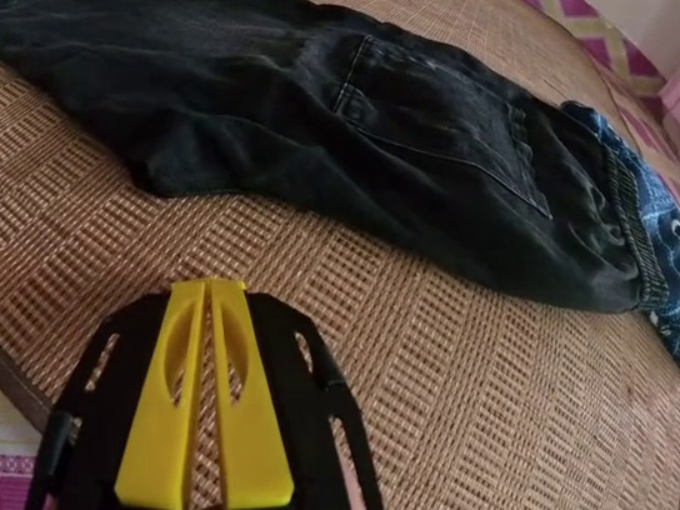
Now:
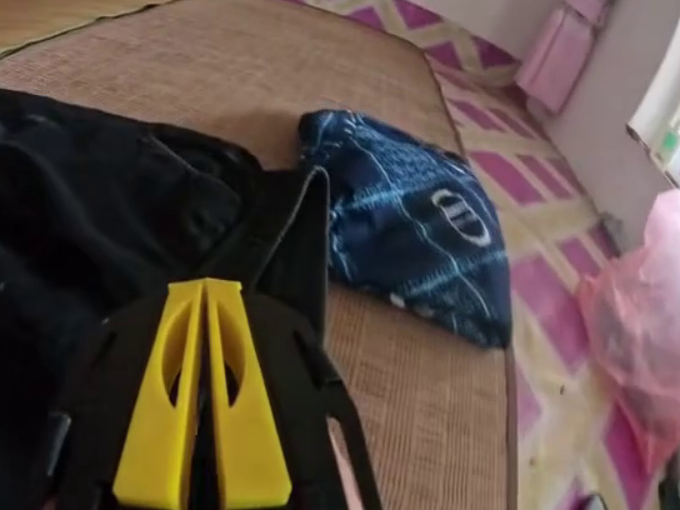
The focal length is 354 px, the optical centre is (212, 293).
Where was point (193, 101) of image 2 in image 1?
hidden
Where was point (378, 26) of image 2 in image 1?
[535, 5]
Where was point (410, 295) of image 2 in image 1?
[659, 313]
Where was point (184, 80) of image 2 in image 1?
[423, 29]
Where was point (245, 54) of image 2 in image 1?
[455, 13]
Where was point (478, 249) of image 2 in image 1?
out of view
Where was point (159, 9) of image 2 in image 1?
out of view
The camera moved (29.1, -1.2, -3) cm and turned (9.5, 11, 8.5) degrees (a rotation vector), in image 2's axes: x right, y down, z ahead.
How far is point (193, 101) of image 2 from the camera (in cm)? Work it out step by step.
Match in image 1: hidden, so can't triangulate
Depth by eye ≈ 62.7 cm
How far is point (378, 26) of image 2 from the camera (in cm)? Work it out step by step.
Match in image 1: (535, 5)
Lens distortion: too large to triangulate
Depth by eye ≈ 156.8 cm
